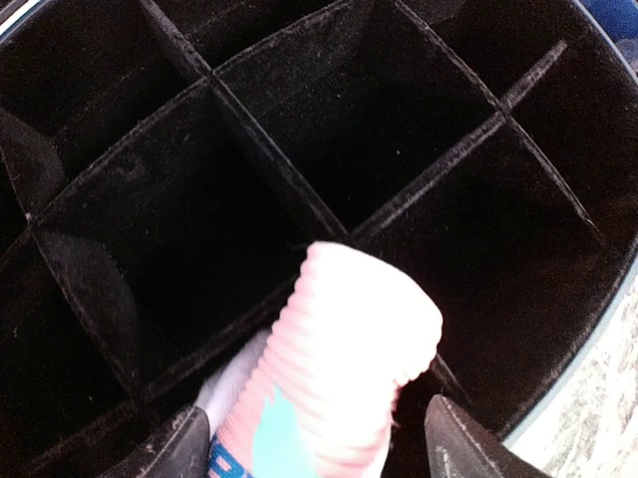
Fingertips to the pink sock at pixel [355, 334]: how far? 3.2 cm.
